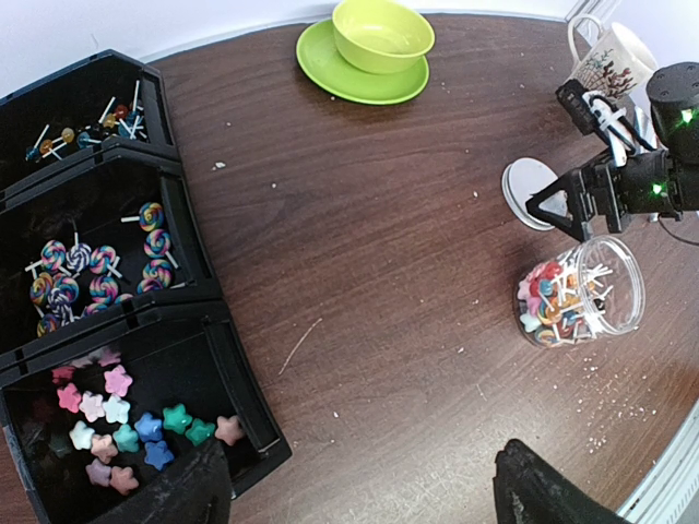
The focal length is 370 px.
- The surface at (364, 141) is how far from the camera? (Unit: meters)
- Close to 0.348 m.
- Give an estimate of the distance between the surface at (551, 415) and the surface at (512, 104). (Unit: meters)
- roughly 0.378 m
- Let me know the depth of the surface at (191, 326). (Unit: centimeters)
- Roughly 23.4 cm from the viewpoint.
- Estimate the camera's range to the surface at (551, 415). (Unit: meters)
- 0.312 m or so.
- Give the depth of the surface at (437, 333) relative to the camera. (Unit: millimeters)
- It's about 310 mm away.
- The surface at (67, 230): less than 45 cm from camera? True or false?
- true
